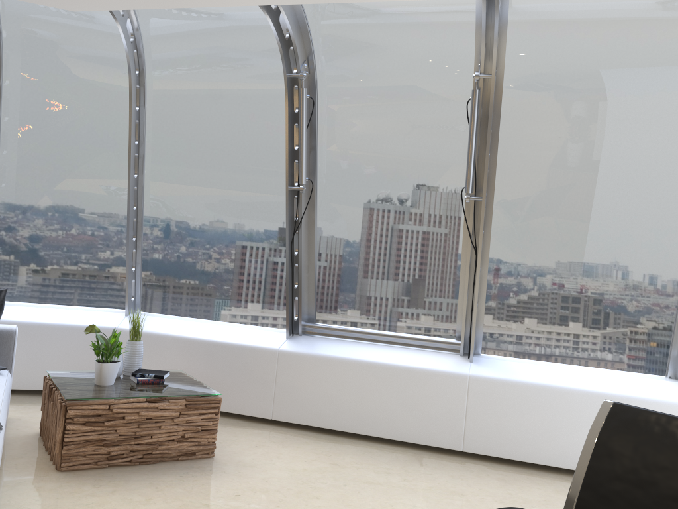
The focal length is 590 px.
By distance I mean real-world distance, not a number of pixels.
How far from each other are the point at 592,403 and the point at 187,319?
3567mm

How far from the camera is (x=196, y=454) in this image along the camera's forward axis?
384cm

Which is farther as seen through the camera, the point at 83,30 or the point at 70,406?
the point at 83,30

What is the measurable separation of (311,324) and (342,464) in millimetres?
1401

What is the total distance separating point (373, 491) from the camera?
3.56m

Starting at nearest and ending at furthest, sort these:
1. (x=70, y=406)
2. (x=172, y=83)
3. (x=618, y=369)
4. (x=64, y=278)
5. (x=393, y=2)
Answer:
(x=70, y=406)
(x=393, y=2)
(x=618, y=369)
(x=172, y=83)
(x=64, y=278)

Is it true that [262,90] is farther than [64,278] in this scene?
No

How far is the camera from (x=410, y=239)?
4869mm

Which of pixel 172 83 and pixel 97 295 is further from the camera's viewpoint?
pixel 97 295

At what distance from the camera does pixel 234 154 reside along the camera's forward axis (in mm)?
5131

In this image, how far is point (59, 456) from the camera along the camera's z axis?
11.2 feet

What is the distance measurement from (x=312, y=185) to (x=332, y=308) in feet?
3.62

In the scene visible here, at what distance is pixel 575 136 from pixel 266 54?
2.48 metres

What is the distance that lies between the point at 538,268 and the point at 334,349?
176 cm

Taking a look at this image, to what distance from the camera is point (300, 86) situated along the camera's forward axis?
15.0 ft

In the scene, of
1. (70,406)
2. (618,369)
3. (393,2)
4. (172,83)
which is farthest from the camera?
(172,83)

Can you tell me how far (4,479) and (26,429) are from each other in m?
0.99

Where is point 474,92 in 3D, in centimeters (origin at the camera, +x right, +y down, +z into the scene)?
(97, -115, 419)

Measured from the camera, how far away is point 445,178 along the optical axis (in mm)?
4679

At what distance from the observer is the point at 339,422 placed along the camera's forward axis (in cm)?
467

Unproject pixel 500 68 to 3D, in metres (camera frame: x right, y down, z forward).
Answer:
(1.18, -1.36, 4.29)

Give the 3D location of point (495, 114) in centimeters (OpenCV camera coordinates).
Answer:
(118, -105, 443)

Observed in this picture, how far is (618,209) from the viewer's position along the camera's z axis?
4380 millimetres
